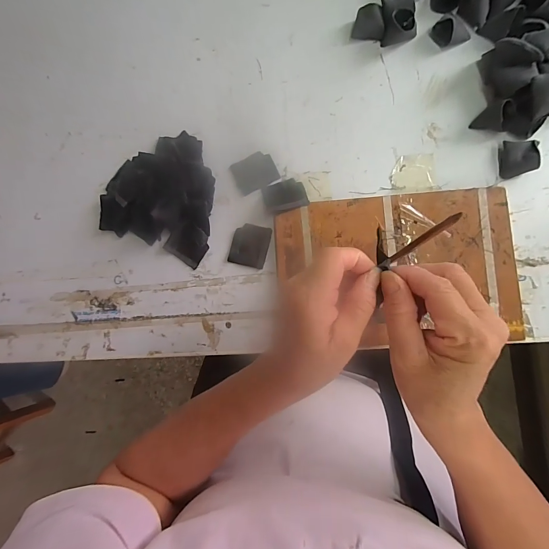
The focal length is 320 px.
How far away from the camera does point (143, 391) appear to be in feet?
4.20

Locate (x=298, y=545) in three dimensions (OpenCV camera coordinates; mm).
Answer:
(16, 173, 212)

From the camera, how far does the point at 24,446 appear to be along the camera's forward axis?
140.1cm

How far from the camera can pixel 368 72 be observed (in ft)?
1.34

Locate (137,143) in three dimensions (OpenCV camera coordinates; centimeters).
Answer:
(-19.8, -19.2, 44.7)

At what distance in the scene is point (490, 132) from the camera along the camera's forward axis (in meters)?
0.38

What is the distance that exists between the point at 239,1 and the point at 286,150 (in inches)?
9.37

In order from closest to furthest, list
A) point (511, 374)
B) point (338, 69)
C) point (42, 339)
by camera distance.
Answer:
point (338, 69), point (42, 339), point (511, 374)

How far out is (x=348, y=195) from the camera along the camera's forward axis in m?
0.40

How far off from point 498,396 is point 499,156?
3.418ft

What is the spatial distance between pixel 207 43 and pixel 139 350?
0.45m

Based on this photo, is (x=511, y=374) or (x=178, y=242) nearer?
(x=178, y=242)

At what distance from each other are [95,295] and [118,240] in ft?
0.28

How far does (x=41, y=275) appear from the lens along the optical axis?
46.3 cm

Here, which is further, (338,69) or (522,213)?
(338,69)

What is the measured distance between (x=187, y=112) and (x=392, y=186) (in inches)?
12.03

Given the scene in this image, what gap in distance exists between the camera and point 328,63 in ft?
1.37

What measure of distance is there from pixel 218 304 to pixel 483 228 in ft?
1.11

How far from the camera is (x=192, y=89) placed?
1.457 feet

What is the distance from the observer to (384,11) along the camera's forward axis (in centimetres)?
38.8

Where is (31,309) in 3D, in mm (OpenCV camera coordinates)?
(-357, 49, 470)

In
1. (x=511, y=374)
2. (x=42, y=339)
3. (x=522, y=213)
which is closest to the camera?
(x=522, y=213)

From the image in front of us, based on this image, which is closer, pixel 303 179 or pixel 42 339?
pixel 303 179
